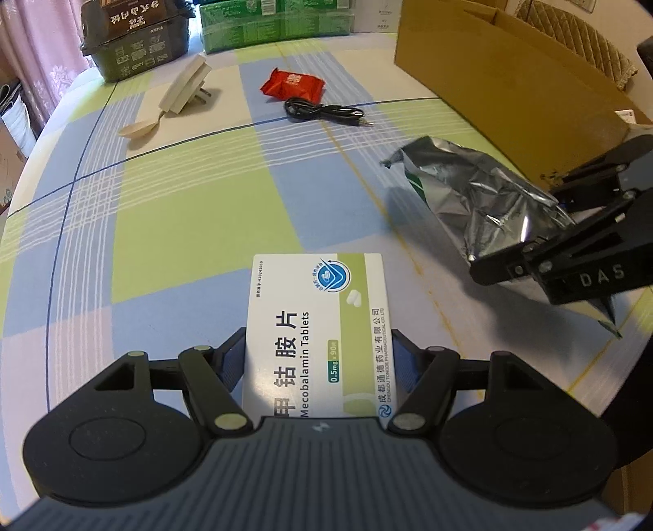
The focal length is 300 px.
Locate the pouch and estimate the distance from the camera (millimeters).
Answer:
(469, 191), 154 millimeters

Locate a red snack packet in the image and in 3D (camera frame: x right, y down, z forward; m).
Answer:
[292,83], at (-0.031, -0.198, 0.298)

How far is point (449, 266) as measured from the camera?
0.21 meters

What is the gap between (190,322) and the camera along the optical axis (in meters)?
0.18

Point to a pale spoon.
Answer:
(138, 128)

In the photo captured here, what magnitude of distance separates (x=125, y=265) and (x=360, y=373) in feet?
0.62

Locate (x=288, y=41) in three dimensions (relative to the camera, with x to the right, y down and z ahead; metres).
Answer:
(-0.056, -0.377, 0.424)

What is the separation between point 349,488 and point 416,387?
0.128 feet

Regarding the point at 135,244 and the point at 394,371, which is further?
the point at 135,244

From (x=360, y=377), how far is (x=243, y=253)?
0.404ft

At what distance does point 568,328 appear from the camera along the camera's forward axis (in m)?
0.18

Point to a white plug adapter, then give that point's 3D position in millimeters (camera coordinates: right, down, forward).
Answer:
(186,85), at (-146, -190, 267)

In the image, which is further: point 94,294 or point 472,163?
point 94,294

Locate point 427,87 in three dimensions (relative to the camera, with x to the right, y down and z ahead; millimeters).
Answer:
(146, -238, 351)

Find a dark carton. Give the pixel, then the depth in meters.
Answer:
(135, 41), 0.319 meters

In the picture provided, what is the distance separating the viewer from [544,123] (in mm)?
210

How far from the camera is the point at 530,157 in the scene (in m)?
0.25

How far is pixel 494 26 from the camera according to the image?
200 millimetres

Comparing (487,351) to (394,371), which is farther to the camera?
(487,351)

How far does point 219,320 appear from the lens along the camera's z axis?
0.595ft

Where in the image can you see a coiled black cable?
(322, 112)

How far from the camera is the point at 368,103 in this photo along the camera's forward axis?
319 mm

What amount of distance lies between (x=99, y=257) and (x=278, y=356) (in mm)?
184
